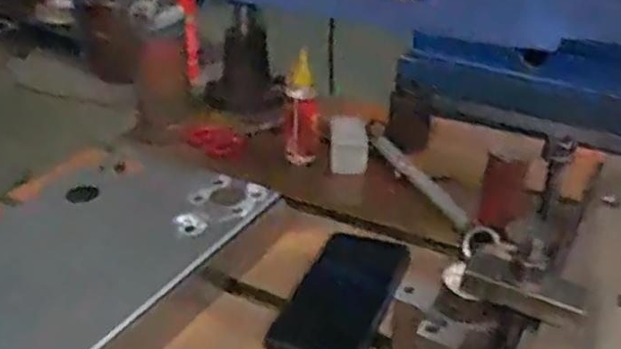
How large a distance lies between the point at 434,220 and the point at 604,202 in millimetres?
191

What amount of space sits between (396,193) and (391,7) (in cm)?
42.9

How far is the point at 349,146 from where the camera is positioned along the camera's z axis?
0.81 metres

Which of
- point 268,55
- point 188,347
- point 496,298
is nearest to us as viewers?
point 496,298

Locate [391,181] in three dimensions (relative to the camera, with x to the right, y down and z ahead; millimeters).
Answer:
(92, 7, 790)

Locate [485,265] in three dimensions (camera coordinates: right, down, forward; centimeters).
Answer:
(12.0, 6.2, 48.3)

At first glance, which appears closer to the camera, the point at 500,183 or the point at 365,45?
the point at 500,183

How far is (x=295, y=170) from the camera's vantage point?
83.8 cm

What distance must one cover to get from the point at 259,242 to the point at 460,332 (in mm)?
225

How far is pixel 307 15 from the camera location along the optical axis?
103.7 centimetres

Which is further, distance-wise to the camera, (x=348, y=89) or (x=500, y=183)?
(x=348, y=89)

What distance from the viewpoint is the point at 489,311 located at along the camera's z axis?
0.50 metres

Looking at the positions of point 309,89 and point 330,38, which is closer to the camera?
point 309,89

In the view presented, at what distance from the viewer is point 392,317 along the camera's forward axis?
551 millimetres

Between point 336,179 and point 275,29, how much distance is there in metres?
0.29

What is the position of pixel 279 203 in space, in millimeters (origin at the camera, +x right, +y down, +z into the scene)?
(-29, 27, 661)

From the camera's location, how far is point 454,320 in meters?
0.49

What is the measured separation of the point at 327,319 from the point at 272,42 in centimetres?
56.6

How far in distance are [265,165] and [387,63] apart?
0.39 m

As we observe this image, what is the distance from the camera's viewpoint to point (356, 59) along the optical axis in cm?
111.6

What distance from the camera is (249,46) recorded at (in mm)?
1013

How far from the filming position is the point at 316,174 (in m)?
0.84

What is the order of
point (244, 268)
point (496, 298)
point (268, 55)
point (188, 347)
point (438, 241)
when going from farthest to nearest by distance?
1. point (268, 55)
2. point (438, 241)
3. point (244, 268)
4. point (188, 347)
5. point (496, 298)
